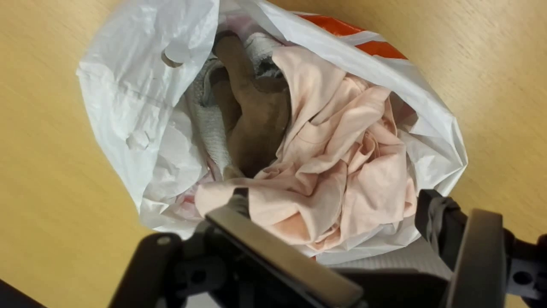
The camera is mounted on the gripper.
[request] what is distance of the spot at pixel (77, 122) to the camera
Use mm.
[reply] Estimated at 454 millimetres.
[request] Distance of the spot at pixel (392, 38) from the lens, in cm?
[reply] I'd estimate 32.8 centimetres.
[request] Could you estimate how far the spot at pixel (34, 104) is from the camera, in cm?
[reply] 45.6 centimetres or so.
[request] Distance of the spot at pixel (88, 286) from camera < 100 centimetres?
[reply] yes
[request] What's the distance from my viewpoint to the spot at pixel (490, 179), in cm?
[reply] About 37.1 centimetres from the camera.
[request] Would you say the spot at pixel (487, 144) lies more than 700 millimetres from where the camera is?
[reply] no
